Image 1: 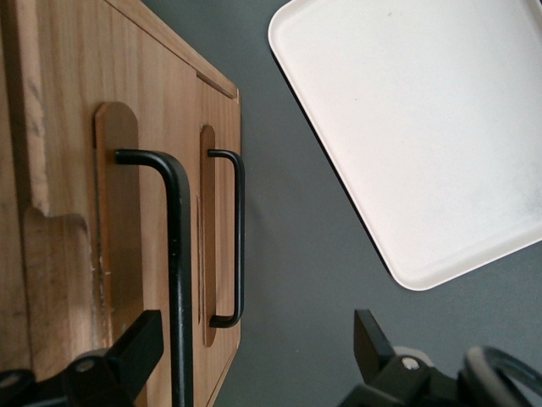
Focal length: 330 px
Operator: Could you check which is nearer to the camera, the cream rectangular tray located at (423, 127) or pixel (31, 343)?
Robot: pixel (31, 343)
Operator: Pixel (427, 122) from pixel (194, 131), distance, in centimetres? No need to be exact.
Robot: 27cm
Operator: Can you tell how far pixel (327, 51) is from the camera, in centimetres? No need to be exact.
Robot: 39cm
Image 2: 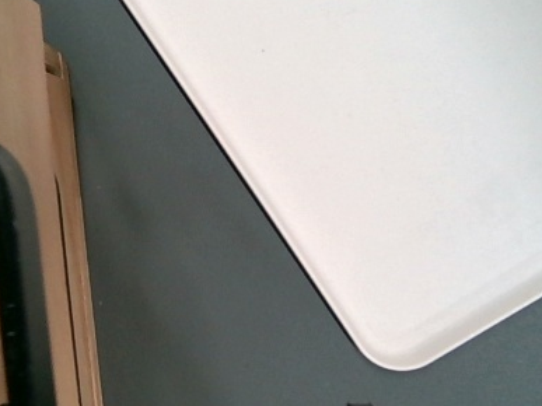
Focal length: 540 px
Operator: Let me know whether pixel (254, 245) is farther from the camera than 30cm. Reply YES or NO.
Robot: YES
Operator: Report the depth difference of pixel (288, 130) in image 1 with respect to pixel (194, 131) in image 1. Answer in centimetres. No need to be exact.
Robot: 15cm
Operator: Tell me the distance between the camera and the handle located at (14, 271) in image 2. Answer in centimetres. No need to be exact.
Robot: 12cm
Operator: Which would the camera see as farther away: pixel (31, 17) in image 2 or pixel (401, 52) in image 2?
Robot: pixel (401, 52) in image 2
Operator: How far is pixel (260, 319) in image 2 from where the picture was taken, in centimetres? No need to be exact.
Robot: 39cm
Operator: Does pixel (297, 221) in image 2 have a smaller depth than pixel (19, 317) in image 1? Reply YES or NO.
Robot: NO
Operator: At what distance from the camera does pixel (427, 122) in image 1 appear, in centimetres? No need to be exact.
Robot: 38cm
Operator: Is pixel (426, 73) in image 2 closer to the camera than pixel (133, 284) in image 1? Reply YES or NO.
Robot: NO
